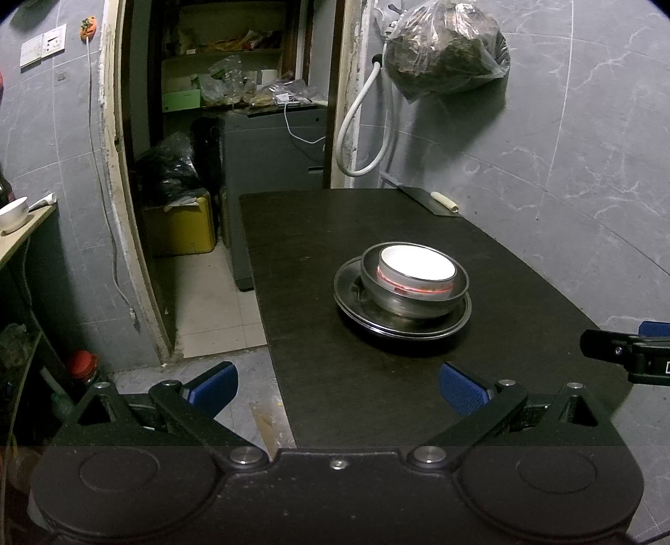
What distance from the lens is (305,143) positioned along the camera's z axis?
1222 millimetres

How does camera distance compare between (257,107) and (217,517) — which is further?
(257,107)

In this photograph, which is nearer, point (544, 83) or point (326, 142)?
point (544, 83)

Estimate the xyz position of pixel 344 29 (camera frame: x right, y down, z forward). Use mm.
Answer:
(15, -803, 715)

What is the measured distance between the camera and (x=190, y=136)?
64.02 inches

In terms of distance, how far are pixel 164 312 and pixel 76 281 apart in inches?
16.81

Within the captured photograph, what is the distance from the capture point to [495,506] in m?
0.040

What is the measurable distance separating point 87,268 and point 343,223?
2.888ft

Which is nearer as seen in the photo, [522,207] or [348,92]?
[522,207]

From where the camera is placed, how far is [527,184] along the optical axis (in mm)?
492

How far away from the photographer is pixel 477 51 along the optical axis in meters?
0.406

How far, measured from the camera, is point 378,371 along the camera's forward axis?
0.302 m

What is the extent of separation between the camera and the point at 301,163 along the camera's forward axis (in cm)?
126.9

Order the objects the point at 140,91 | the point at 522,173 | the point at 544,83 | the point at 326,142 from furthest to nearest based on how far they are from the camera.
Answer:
the point at 140,91 → the point at 326,142 → the point at 522,173 → the point at 544,83

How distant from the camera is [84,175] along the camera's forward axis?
25.37 inches

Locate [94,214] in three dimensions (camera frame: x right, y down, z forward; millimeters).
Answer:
(-752, -231, 723)

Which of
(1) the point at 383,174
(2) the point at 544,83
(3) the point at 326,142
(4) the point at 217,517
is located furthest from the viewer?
(3) the point at 326,142

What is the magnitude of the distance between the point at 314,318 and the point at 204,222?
1.590 metres

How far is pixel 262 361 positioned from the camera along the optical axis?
1.242 metres

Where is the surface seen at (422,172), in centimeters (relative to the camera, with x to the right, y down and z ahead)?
(22.9, -32.4, 79.7)

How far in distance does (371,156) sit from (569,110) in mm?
672

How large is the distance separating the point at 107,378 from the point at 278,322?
1095mm

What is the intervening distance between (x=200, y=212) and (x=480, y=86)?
1563mm
